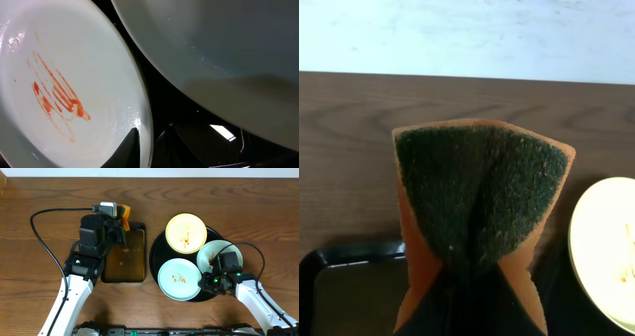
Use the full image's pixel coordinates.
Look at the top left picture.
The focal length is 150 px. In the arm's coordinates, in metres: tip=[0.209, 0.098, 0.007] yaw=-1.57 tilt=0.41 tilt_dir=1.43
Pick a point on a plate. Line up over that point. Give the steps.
Plate: pixel (61, 79)
Where the gripper would land: (150, 134)
Offset right in the picture ≈ -0.078 m
Offset up in the picture ≈ 0.026 m
Picture right, in the arm's axes = (cos(yaw), sin(yaw)) = (cos(-1.57), sin(-1.57)) = (0.001, -1.000)
Picture up, in the arm's axes = (-sin(yaw), cos(yaw)) = (1.000, 0.001)
Move = offset right × picture right + offset up × picture up = -0.078 × (0.001, -1.000) + 0.026 × (1.000, 0.001) = (0.026, 0.078) m
New position = tip + move = (0.209, 0.098) + (0.026, 0.078) = (0.235, 0.176) m
Distance to move = √(0.026² + 0.078²) = 0.082 m
Lined up already (within 0.02 m)? 0.082 ≥ 0.02, so no
